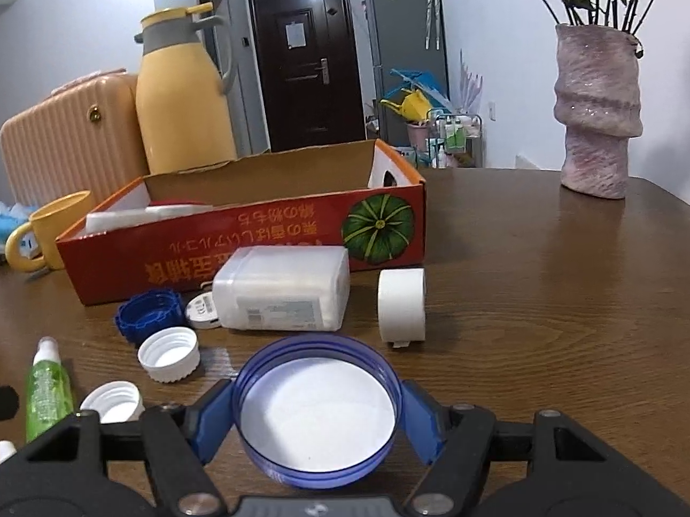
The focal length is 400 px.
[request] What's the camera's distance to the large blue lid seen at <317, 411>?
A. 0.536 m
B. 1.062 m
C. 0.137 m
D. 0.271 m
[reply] C
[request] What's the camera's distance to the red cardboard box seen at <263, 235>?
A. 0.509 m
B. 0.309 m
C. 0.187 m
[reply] B
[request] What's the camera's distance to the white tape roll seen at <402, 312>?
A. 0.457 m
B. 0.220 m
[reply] B
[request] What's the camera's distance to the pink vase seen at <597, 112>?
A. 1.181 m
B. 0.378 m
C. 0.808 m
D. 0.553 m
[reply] B
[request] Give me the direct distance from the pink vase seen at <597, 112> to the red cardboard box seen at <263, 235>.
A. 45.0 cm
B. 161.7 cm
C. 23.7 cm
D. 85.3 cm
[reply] A
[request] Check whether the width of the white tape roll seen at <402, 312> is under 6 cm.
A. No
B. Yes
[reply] B
